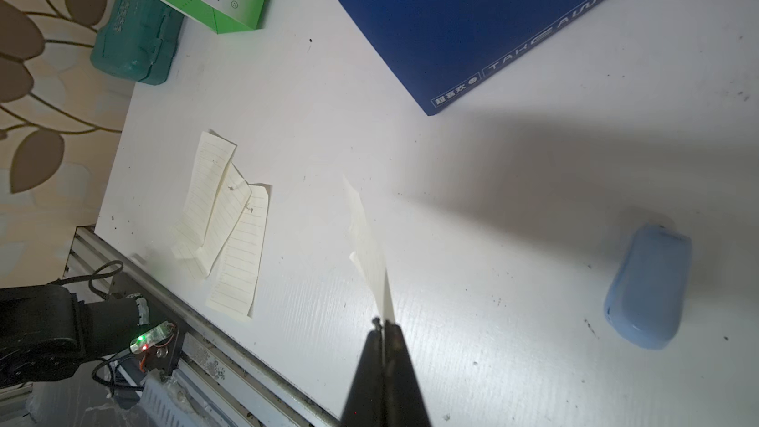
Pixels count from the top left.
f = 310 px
The span of the light-blue stapler along its longest direction is 6.3 cm.
